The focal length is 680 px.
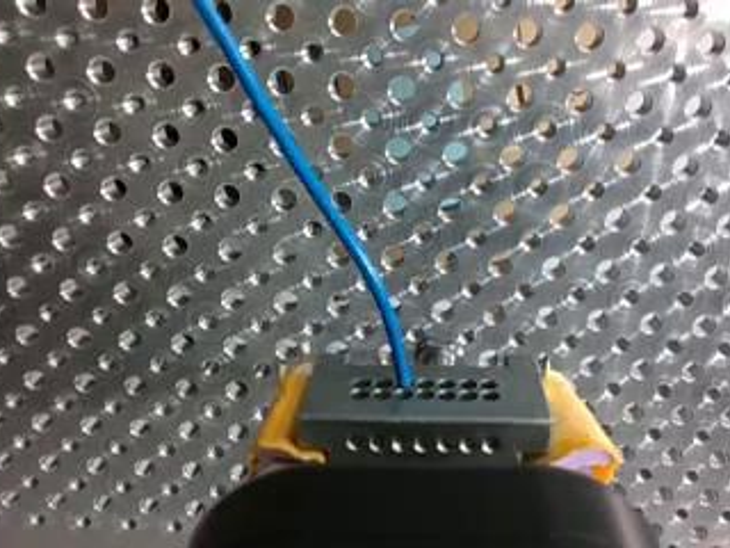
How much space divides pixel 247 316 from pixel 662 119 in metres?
0.17

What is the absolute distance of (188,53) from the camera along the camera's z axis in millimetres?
236

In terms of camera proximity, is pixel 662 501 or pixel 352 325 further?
pixel 662 501

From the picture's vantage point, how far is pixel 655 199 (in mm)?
240

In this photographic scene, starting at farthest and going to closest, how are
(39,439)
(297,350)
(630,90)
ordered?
(39,439)
(297,350)
(630,90)

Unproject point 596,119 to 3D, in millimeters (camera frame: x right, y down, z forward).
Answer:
(79, -53, 232)

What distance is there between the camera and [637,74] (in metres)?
0.23

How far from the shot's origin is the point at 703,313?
0.25 meters

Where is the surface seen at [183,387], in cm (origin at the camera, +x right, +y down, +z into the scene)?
(-7.3, 4.6, 28.5)

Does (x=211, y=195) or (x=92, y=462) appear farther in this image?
(x=92, y=462)

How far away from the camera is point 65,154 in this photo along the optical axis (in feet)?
0.82

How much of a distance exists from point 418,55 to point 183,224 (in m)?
0.10

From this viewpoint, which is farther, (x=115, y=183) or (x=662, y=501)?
(x=662, y=501)

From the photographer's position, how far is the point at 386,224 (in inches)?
9.88

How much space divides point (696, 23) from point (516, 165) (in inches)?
2.84

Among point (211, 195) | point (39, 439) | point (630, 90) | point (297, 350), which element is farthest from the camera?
point (39, 439)

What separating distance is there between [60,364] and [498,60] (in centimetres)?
20.5

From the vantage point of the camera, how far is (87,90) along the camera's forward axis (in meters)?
0.24

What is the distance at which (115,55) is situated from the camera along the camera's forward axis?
0.24 m

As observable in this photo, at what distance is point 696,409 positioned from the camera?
0.27 meters

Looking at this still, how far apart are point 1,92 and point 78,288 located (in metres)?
0.07

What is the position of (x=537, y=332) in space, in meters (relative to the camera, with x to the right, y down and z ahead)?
(0.067, 0.023, 0.262)

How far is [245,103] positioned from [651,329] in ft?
0.56
